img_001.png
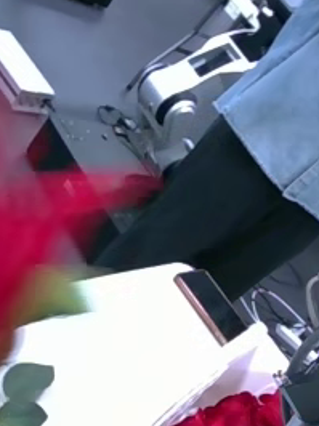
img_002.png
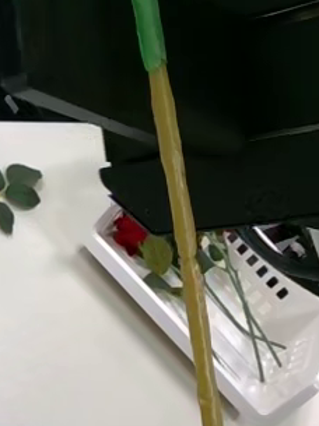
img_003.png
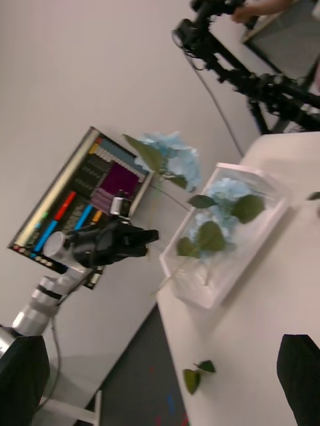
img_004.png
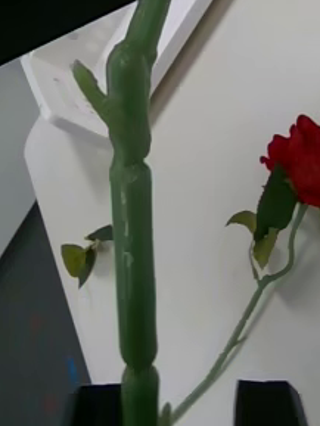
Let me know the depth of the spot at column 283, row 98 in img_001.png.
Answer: approximately 1.17 m
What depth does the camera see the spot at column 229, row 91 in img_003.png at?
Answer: approximately 2.21 m
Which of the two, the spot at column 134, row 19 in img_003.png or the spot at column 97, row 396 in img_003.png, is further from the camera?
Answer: the spot at column 97, row 396 in img_003.png
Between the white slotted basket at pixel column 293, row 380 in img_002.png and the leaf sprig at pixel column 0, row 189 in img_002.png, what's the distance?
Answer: approximately 0.45 m
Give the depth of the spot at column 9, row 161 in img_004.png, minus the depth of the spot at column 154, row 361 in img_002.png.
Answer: 2.02 m
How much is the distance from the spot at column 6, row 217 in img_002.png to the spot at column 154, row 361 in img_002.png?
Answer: approximately 0.25 m
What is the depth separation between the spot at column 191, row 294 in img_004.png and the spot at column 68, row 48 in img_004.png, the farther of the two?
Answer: approximately 0.33 m
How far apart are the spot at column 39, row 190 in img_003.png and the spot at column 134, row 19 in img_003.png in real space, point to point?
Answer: approximately 1.53 m
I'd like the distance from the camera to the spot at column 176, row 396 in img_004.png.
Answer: approximately 0.57 m
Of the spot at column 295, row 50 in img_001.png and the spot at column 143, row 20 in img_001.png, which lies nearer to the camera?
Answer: the spot at column 295, row 50 in img_001.png
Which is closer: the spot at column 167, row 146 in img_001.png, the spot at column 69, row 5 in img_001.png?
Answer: the spot at column 167, row 146 in img_001.png
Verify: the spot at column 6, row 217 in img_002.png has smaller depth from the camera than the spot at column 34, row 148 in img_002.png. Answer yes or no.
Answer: yes
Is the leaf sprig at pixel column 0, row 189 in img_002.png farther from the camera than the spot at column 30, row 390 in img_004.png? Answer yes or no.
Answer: no
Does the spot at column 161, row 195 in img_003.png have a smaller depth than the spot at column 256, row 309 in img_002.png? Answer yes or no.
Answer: no
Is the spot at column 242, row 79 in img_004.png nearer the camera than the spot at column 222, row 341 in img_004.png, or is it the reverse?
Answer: the spot at column 222, row 341 in img_004.png
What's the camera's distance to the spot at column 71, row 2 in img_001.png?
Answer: approximately 3.70 m
